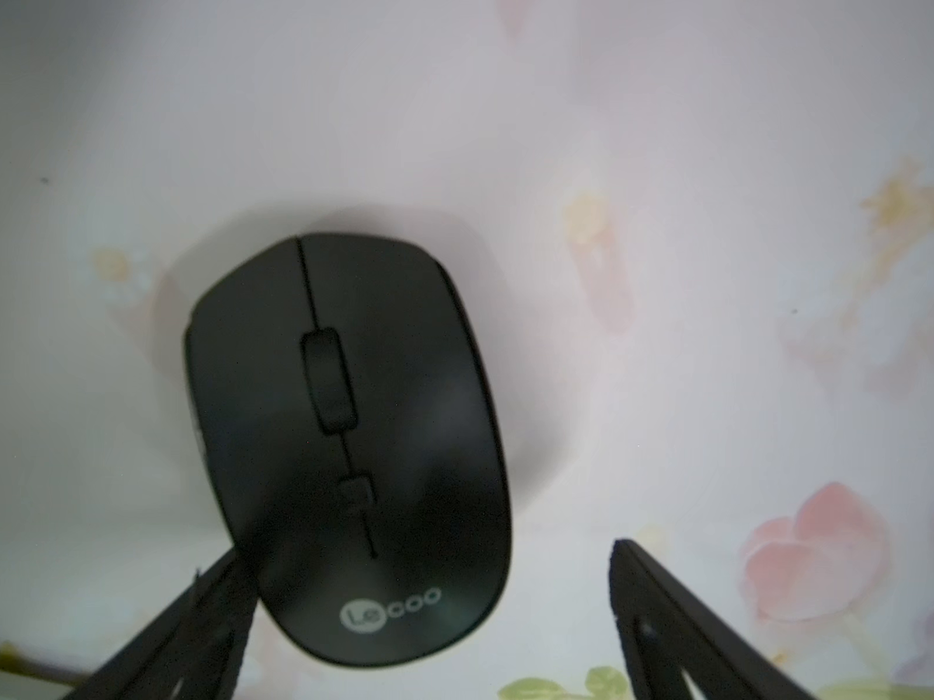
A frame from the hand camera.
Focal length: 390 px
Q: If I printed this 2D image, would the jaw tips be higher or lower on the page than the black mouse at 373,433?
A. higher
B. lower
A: B. lower
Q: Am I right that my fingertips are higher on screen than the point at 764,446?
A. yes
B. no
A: B. no
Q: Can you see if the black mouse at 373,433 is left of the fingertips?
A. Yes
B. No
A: A. Yes
